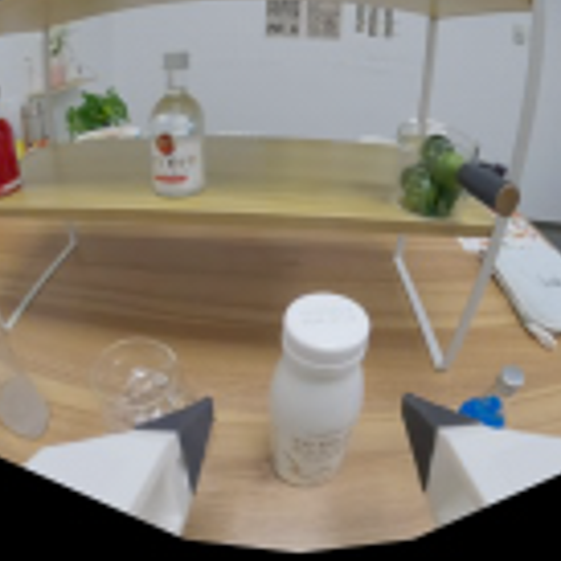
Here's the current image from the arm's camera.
<question>The shelf at (251, 206) is how far from the camera (mm)?</question>
<answer>229mm</answer>
<question>From this vantage point, how far off is the white bottle at (317, 391) (mm)?</question>
<answer>162mm</answer>
<question>Is the point at (137, 255) more in the foreground than the point at (456, 88)?</question>
<answer>Yes</answer>
